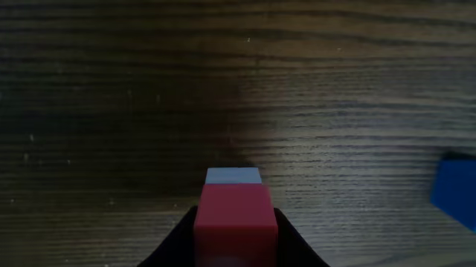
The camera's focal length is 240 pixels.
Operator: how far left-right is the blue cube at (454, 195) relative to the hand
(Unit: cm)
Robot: It comes to 10.7 centimetres to the right.
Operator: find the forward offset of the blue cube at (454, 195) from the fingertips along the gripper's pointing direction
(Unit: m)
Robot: 0.029 metres forward.
